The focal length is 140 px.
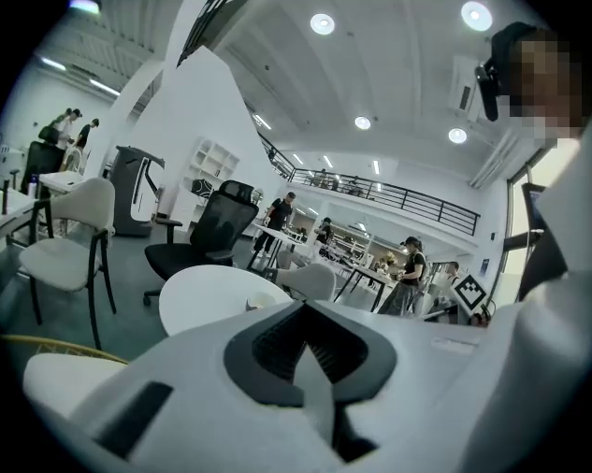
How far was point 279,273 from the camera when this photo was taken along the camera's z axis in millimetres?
1162

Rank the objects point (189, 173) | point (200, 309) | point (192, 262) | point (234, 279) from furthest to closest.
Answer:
point (189, 173) > point (192, 262) > point (234, 279) > point (200, 309)

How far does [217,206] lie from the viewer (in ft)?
4.15

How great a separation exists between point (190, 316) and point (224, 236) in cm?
95.1

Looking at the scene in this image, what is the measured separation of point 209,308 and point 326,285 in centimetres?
78.2

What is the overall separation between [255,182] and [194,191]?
76.37 inches

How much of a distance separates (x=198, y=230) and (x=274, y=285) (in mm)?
998

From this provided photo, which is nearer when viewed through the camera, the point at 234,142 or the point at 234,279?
the point at 234,279

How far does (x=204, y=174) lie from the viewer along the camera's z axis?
2859 mm

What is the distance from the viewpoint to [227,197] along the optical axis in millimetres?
1282

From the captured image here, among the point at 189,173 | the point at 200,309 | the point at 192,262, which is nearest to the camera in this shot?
the point at 200,309

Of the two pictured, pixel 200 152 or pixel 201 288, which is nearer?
pixel 201 288

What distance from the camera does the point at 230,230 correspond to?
3.928ft

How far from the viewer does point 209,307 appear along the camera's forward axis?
39.6 cm

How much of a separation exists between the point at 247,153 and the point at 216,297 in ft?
13.74

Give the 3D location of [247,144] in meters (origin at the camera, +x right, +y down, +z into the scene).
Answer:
(-1.387, -2.594, 3.452)

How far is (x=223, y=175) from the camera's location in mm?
3275

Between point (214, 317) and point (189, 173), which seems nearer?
point (214, 317)

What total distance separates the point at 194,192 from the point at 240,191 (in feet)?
7.21

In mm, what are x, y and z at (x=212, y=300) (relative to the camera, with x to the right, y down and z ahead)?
(-291, 224, 431)

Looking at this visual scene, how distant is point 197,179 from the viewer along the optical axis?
8.616ft

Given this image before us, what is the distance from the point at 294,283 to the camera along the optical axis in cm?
111.6

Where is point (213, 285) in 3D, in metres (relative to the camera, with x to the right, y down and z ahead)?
(-0.329, 0.197, 0.507)
